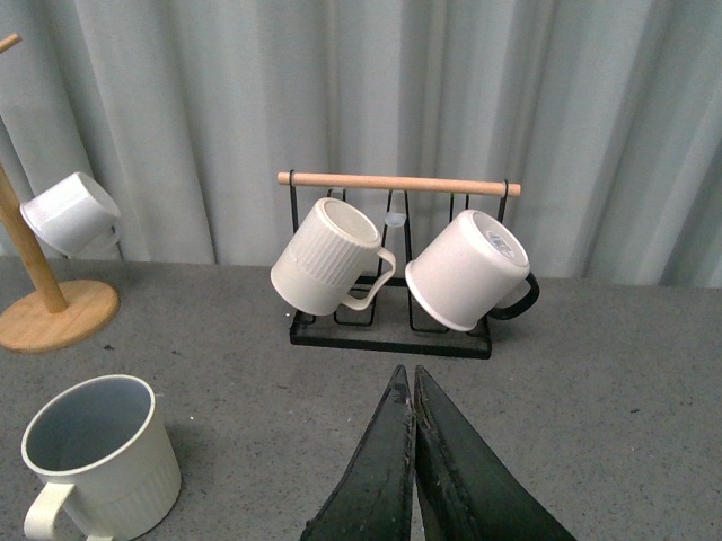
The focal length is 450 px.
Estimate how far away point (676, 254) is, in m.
0.615
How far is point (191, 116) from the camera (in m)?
0.559
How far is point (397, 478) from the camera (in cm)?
6.6
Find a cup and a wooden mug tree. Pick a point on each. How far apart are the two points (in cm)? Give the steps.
Cup: pixel (334, 245), depth ≈ 41.8 cm
Wooden mug tree: pixel (61, 315), depth ≈ 53.8 cm
Gap in the image plane ≈ 34.6 cm
Depth gap = 53.8 - 41.8 = 12.0 cm
Total distance = sqrt(gap in the image plane^2 + depth gap^2) = sqrt(34.6^2 + 12.0^2) = 36.6 cm
